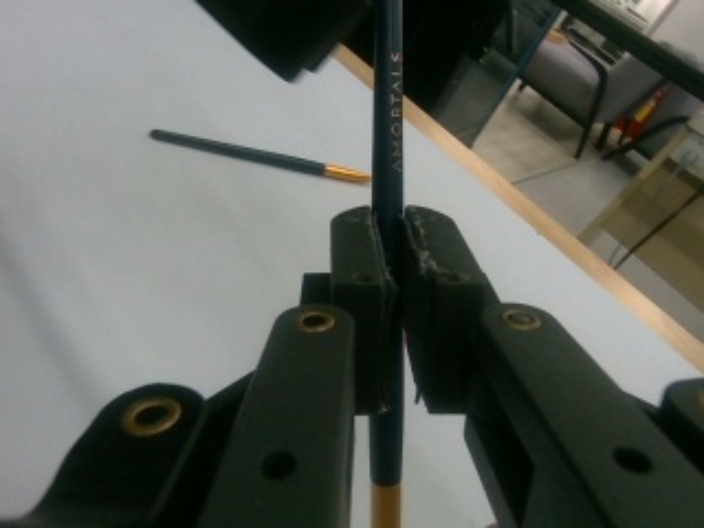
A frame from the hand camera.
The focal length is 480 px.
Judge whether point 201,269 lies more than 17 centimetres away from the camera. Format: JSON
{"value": true}
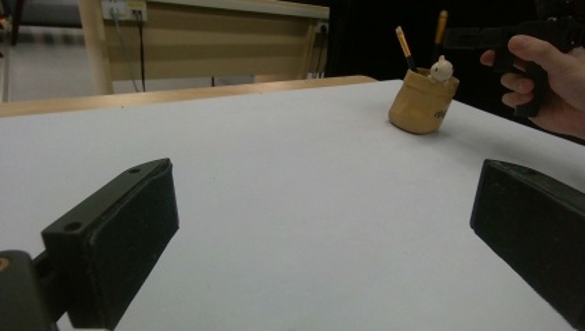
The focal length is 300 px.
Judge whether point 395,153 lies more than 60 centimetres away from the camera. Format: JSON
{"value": false}
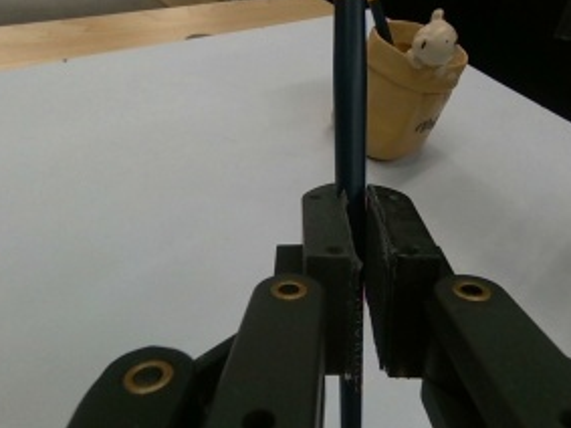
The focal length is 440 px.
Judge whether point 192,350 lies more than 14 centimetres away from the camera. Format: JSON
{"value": true}
